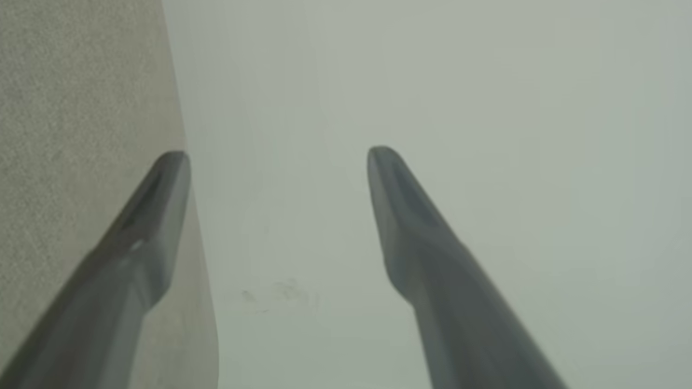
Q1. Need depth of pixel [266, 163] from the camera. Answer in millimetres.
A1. around 745 millimetres

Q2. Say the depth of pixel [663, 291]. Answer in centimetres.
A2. around 101.0 centimetres

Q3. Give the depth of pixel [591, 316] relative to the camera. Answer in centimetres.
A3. around 105.7 centimetres

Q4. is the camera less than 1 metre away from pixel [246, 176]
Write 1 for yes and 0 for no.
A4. 1

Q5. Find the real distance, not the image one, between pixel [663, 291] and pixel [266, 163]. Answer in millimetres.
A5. around 855 millimetres

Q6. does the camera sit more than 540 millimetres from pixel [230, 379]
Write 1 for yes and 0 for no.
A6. 1

